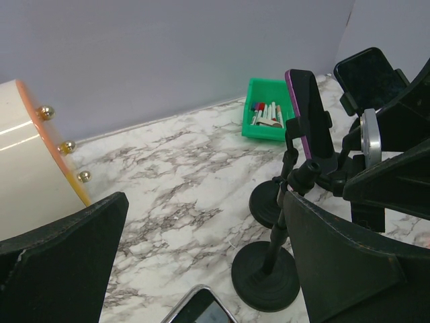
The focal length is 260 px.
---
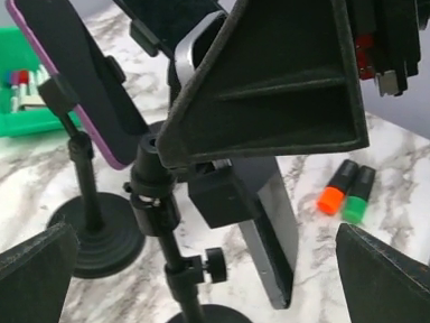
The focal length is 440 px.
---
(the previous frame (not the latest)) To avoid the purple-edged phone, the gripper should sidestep left.
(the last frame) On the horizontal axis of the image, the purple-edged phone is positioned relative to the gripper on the left.
